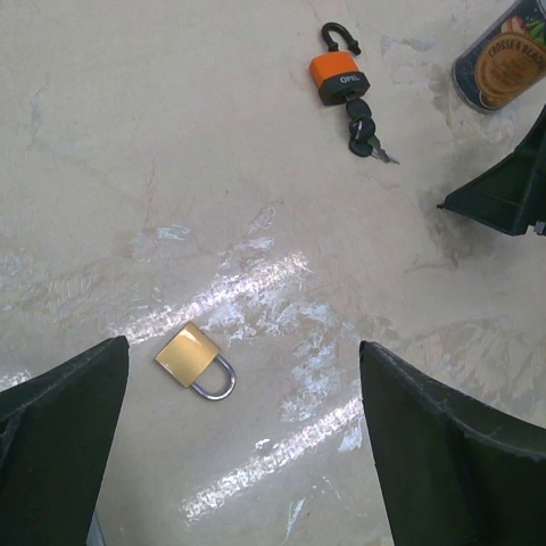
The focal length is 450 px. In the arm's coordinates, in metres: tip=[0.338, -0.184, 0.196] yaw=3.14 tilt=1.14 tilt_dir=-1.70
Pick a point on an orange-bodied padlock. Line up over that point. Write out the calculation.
Orange-bodied padlock: at (339, 79)
Where the gripper would land: (186, 379)
Offset right in the picture ≈ 0.121 m
Offset up in the picture ≈ 0.260 m
Picture right, in the arm's axes = (cos(yaw), sin(yaw)) = (cos(3.14), sin(3.14)) = (-1.000, 0.002)
Picture up, in the arm's axes = (-sin(yaw), cos(yaw)) = (-0.002, -1.000)
Move = offset right * picture right + offset up * picture up = 0.121 * (-1.000, 0.002) + 0.260 * (-0.002, -1.000) = (-0.122, -0.260) m
Goal = tip + move = (0.338, -0.184) + (-0.122, -0.260) = (0.216, -0.444) m
Distance to move = sqrt((-0.122)^2 + (-0.260)^2) = 0.287 m
Lined up before moving (within 0.02 m)? 0.287 >= 0.02, so no
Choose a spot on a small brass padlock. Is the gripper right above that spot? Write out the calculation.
Small brass padlock: at (189, 353)
Where the gripper would land: (186, 379)
Offset right in the picture ≈ 0.001 m
Offset up in the picture ≈ 0.018 m
Picture right, in the arm's axes = (cos(yaw), sin(yaw)) = (cos(3.14), sin(3.14)) = (-1.000, 0.002)
Picture up, in the arm's axes = (-sin(yaw), cos(yaw)) = (-0.002, -1.000)
Move = offset right * picture right + offset up * picture up = 0.001 * (-1.000, 0.002) + 0.018 * (-0.002, -1.000) = (-0.001, -0.018) m
Goal = tip + move = (0.338, -0.184) + (-0.001, -0.018) = (0.337, -0.202) m
Distance to move = sqrt((-0.001)^2 + (-0.018)^2) = 0.018 m
Lined up (within 0.02 m)? 0.018 < 0.02, so yes
